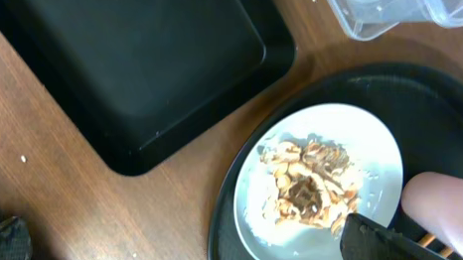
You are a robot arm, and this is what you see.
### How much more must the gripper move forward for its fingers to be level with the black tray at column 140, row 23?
222 millimeters

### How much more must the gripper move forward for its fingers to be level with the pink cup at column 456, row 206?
166 millimeters

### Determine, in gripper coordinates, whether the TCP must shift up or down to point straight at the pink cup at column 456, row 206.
down

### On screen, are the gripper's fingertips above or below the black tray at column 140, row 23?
below

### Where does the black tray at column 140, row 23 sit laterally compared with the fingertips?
left: 43 millimeters

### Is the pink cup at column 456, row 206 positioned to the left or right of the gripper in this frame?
right

